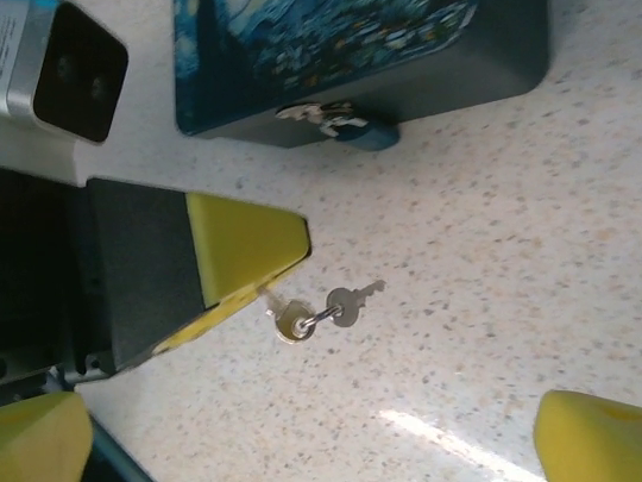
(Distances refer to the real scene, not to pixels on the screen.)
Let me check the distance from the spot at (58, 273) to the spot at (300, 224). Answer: It comes to 79 mm.
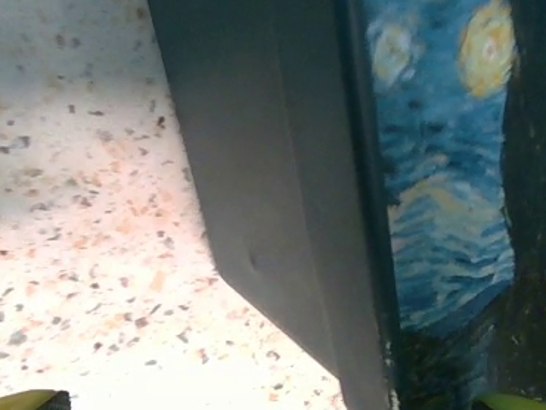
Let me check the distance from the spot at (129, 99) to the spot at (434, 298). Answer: It comes to 83 mm.
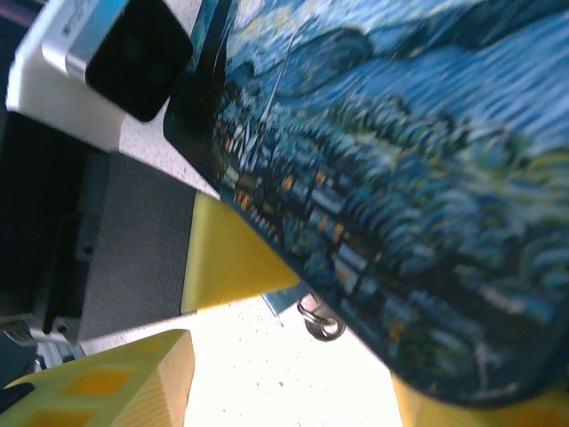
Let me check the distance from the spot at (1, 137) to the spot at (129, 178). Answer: It comes to 33 mm.
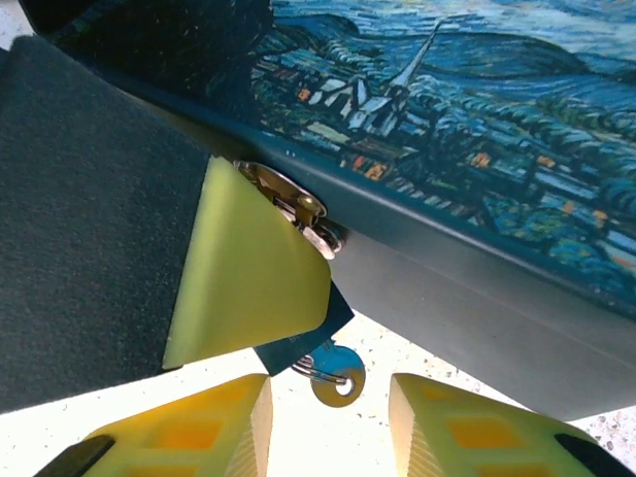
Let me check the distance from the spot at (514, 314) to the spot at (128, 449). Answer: It comes to 75 mm.
